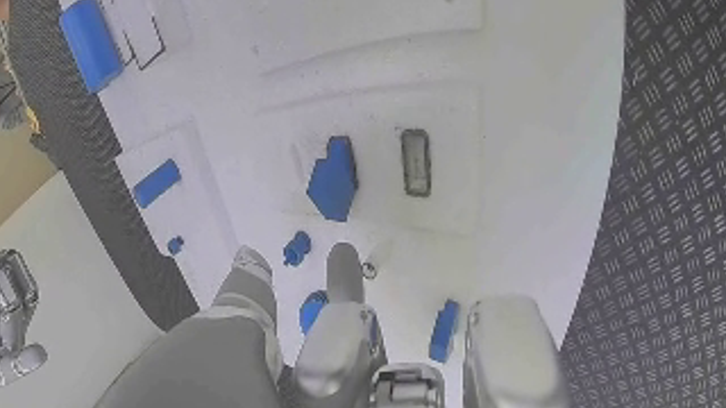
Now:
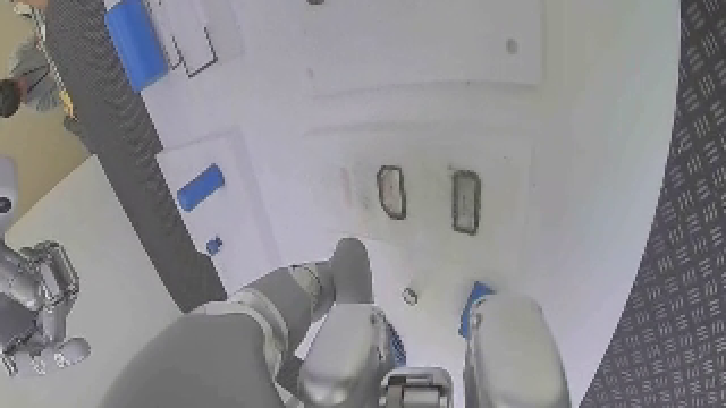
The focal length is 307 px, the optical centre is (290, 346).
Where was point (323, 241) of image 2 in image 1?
[280, 225]
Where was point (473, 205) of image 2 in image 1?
[424, 165]
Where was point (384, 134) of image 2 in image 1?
[330, 104]
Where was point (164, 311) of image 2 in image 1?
[133, 318]
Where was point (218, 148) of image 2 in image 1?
[173, 141]
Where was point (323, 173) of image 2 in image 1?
[274, 153]
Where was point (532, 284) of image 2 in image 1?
[492, 243]
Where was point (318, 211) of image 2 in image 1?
[272, 194]
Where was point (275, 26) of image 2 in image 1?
[220, 9]
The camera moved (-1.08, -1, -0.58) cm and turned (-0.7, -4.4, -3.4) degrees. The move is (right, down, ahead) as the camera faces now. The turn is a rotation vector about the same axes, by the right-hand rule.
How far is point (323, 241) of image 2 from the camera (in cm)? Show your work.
In image 1: (280, 225)
Lens distortion: too large to triangulate
Depth by eye: about 20.8 cm
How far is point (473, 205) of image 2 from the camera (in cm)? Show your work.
In image 1: (424, 165)
Lens distortion: too large to triangulate
Depth by eye: about 11.5 cm
